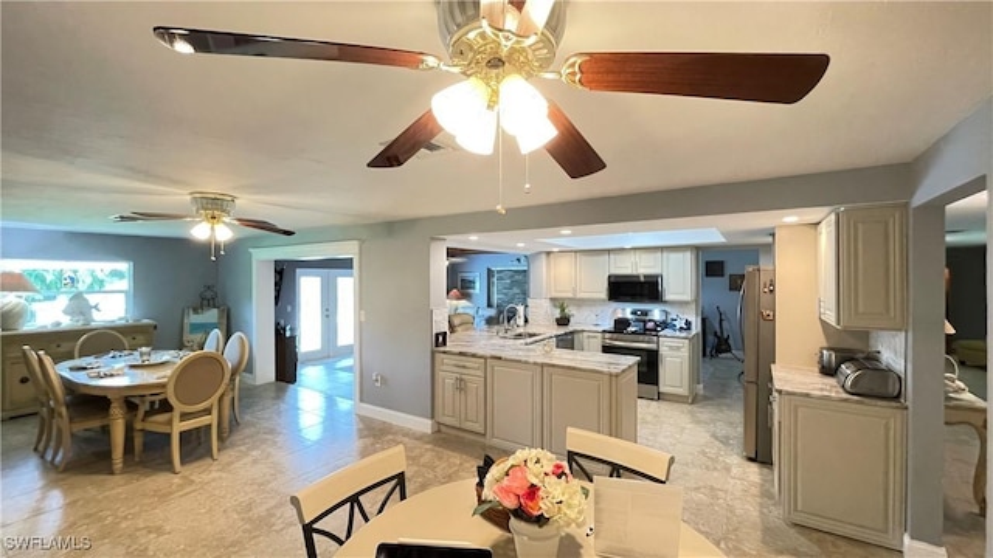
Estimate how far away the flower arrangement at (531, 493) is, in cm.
113.5
